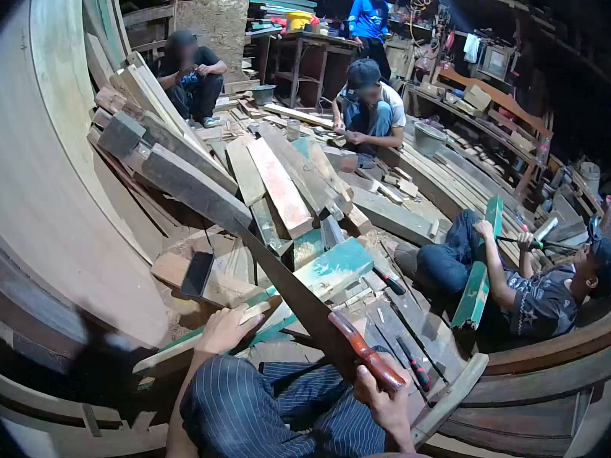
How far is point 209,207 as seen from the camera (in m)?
0.831

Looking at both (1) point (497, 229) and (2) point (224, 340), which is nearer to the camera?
(2) point (224, 340)

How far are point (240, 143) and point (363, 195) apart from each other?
786mm

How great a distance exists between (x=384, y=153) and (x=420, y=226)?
2.425 ft

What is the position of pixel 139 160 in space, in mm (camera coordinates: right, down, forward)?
(-533, -217, 592)

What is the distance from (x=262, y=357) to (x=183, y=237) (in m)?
0.594

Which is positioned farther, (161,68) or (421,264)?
(161,68)

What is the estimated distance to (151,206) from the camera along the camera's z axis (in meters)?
0.793

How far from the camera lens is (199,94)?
1484 millimetres

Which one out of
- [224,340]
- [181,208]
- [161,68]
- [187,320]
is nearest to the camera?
[224,340]

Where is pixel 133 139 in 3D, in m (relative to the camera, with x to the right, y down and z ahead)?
(-0.522, -0.270, 0.531)

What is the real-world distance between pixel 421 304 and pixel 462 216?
544 millimetres

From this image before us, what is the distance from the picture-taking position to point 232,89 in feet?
6.612

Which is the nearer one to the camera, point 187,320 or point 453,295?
point 187,320

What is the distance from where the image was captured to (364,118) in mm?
1338

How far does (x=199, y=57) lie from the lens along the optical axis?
3.901ft

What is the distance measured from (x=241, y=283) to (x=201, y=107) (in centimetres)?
155.5

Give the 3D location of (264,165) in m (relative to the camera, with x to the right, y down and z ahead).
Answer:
(-0.196, -0.300, 1.070)

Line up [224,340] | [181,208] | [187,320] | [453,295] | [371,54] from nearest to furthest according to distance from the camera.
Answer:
[224,340] < [187,320] < [453,295] < [181,208] < [371,54]

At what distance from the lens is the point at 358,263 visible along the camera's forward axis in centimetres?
63.1

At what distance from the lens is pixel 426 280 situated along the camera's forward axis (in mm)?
865

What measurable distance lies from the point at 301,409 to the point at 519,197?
2.582 meters

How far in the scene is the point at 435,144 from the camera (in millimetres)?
1710
